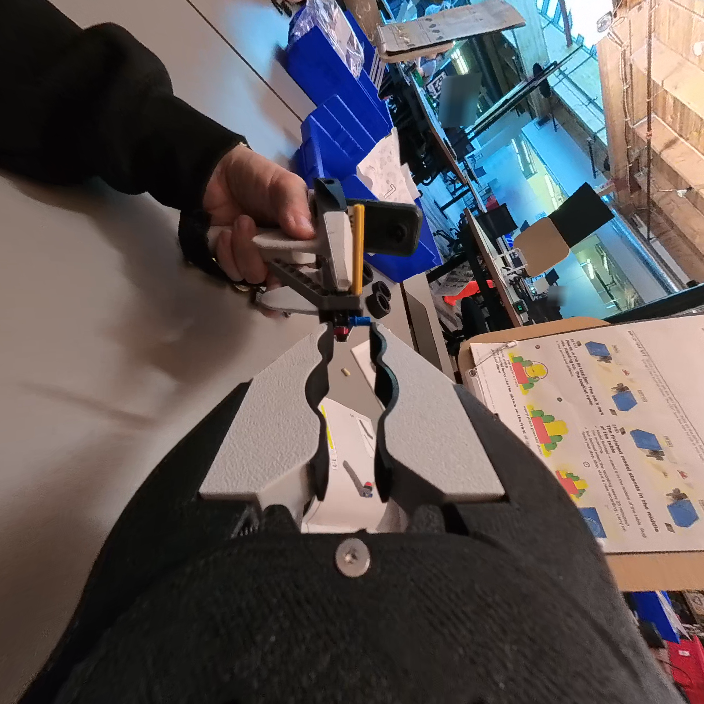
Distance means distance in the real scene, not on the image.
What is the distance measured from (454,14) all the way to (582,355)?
4.378 ft

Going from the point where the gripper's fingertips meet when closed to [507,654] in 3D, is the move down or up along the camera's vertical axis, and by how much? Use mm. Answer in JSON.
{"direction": "down", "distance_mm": 55}

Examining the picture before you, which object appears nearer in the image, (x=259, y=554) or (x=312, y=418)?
(x=259, y=554)

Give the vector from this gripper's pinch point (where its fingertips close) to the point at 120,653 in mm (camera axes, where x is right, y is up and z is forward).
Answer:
(-31, -55, -113)

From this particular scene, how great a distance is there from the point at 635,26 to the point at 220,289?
640.7 centimetres

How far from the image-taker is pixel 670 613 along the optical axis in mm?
1142

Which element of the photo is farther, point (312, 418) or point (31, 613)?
point (31, 613)

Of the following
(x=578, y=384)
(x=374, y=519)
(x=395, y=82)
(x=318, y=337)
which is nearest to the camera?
(x=318, y=337)

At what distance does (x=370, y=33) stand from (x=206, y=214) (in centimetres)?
160.0

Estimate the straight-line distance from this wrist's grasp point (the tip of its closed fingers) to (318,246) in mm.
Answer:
53

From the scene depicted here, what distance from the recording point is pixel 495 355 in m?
0.467

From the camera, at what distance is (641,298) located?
185.63 inches

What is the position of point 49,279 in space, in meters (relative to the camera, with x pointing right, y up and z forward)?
(-0.196, 0.047, 0.191)

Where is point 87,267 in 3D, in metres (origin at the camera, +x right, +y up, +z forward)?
(-0.188, 0.060, 0.210)

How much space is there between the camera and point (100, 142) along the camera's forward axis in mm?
194

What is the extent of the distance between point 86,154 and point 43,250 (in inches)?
2.78

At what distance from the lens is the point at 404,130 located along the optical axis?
10.771ft

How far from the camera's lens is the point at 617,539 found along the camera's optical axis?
336 millimetres

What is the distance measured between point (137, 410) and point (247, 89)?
551 mm

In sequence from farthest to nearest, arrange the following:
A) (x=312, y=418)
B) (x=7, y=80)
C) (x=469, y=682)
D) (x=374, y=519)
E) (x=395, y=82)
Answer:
(x=395, y=82) → (x=374, y=519) → (x=7, y=80) → (x=312, y=418) → (x=469, y=682)

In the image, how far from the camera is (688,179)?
13.753ft

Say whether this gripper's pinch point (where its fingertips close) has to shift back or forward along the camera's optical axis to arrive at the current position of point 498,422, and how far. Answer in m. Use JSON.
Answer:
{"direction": "back", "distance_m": 0.072}

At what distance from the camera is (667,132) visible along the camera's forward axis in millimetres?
4379

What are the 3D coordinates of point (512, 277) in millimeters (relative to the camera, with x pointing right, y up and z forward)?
(1123, 519, 2063)

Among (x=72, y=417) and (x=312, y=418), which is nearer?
(x=312, y=418)

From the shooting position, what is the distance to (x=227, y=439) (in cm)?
7.5

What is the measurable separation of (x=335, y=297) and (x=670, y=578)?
467 mm
